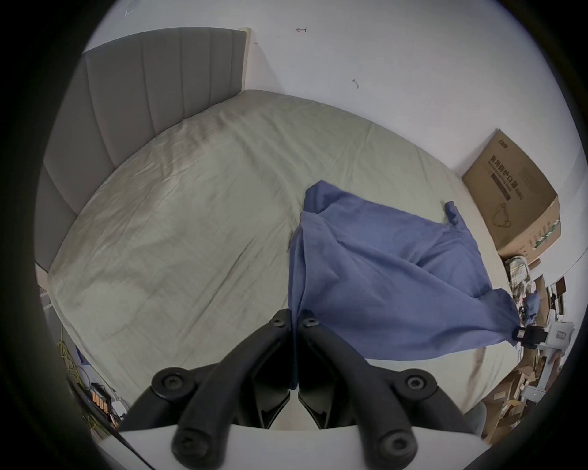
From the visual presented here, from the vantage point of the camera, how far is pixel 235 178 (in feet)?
0.986

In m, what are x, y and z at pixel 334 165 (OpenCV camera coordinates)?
(0.096, -0.166, 0.386)

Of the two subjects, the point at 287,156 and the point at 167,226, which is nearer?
the point at 167,226

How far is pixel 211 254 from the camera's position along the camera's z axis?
0.217m

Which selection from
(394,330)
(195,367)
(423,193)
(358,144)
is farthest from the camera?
(358,144)

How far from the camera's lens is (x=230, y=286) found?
200mm

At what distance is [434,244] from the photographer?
329mm

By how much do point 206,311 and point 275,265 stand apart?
10.7 centimetres

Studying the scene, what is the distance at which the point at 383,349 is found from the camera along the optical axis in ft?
0.624

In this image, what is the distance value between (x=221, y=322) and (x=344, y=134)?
61.6 cm

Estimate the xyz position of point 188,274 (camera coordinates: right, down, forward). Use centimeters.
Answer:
(-13.7, 5.1, 19.6)

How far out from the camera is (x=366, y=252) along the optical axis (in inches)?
10.56

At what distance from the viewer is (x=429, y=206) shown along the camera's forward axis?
1.332 ft

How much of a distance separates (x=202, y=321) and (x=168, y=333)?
0.050 metres

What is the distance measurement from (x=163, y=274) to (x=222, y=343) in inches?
4.69

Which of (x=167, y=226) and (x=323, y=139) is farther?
(x=323, y=139)

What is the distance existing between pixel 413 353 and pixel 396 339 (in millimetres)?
46

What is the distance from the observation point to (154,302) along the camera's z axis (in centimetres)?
16.4

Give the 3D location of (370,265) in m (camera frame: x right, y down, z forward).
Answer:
(0.125, 0.050, 0.267)

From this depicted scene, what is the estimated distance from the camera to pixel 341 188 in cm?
34.2

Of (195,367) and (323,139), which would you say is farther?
(323,139)

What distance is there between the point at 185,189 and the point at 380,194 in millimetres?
406

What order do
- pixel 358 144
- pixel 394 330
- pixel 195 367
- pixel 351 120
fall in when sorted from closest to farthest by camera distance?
1. pixel 195 367
2. pixel 394 330
3. pixel 358 144
4. pixel 351 120
